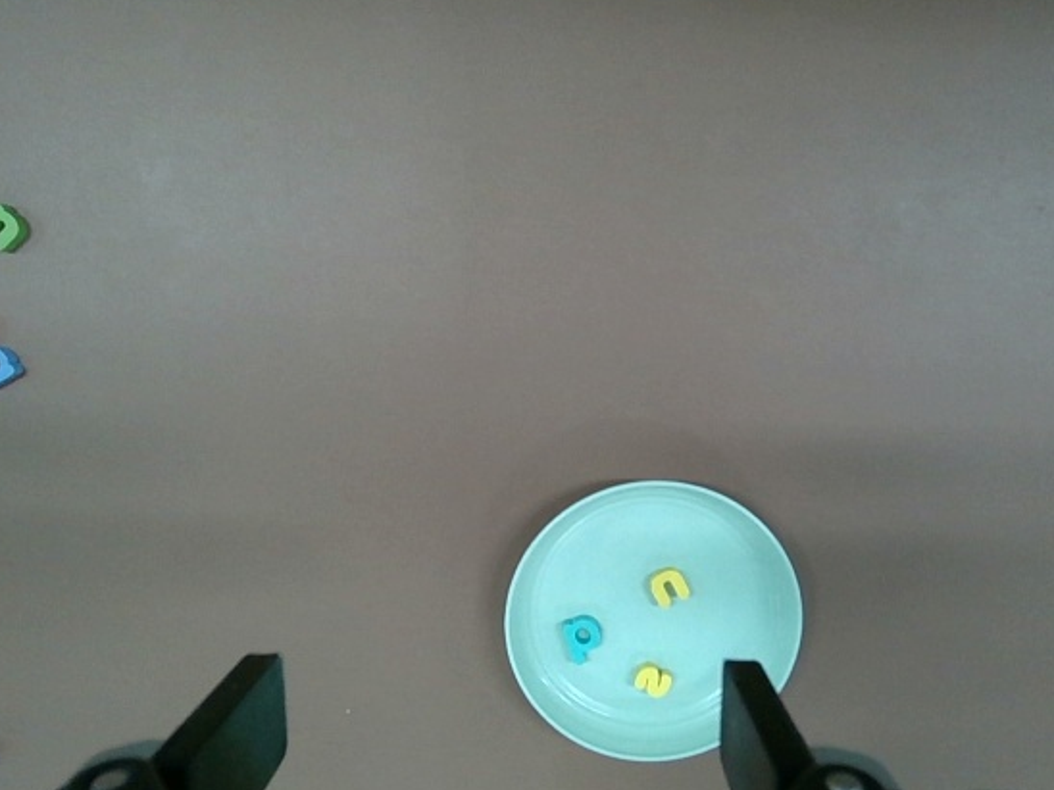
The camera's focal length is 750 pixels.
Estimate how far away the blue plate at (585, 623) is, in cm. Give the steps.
Actual size ~ 19.8 cm
Edges: (543, 714), (760, 521)
Size in the image = sqrt((760 - 543)**2 + (714 - 521)**2) = 290 px
Distance from the camera = focal length * actual size / size in the image = 750 * 19.8 / 290 = 51.2 cm
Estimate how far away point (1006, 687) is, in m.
0.53
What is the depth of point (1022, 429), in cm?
50.0
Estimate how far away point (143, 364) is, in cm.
49.2
